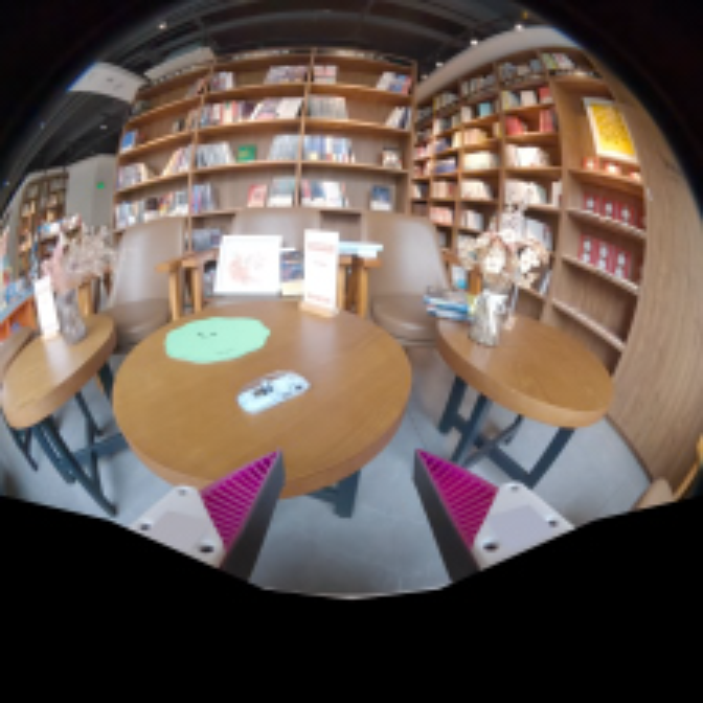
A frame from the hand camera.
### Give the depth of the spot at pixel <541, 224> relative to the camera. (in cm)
176.0cm.

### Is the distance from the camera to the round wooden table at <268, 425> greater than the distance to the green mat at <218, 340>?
No.

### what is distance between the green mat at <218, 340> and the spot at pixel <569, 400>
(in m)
0.773m.

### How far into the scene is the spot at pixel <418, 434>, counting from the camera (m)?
1.073m.

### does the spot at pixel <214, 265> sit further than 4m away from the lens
No.

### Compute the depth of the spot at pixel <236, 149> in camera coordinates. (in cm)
174.1cm.

